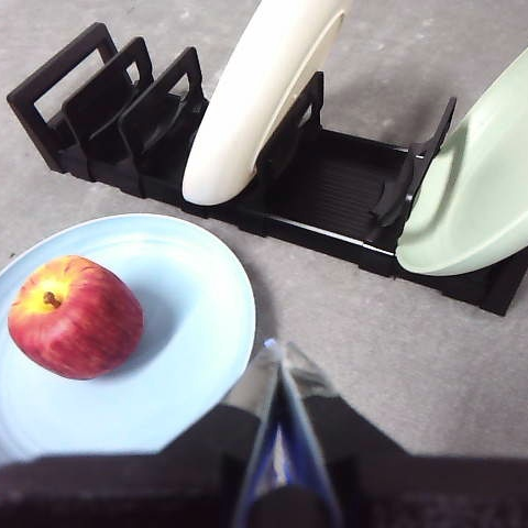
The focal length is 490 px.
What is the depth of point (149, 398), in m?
0.31
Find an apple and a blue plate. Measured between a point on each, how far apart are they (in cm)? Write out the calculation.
Apple: pixel (75, 318), depth ≈ 27.7 cm
Blue plate: pixel (11, 411), depth ≈ 31.2 cm
Offset in the image plane ≈ 8.3 cm
Depth offset = 31.2 − 27.7 = 3.5 cm
Straight-line distance = √(offset in the image plane² + depth offset²) = √(8.3² + 3.5²) = 9.0 cm
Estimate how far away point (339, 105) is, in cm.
47.0
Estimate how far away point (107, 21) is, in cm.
61.0
